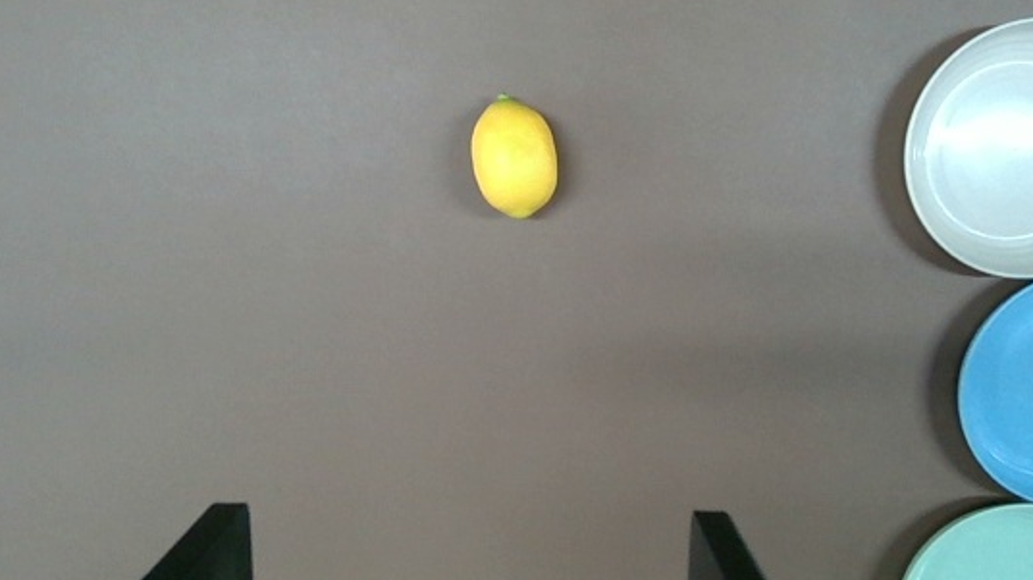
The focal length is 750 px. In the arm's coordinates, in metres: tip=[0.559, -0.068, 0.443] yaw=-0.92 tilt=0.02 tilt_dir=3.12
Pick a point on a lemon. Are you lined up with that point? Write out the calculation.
Lemon: at (509, 145)
Going straight down, the gripper lands at: (512, 286)
Offset right in the picture ≈ 0.001 m
Offset up in the picture ≈ 0.111 m
Picture right, in the arm's axes = (cos(yaw), sin(yaw)) = (cos(-0.92), sin(-0.92)) = (0.606, -0.796)
Picture up, in the arm's axes = (-sin(yaw), cos(yaw)) = (0.796, 0.606)
Move = offset right × picture right + offset up × picture up = 0.001 × (0.606, -0.796) + 0.111 × (0.796, 0.606) = (0.089, 0.066) m
New position = tip + move = (0.559, -0.068) + (0.089, 0.066) = (0.648, -0.002) m
Length of the move = √(0.089² + 0.066²) = 0.111 m
Lined up (within 0.02 m)? 0.111 ≥ 0.02, so no
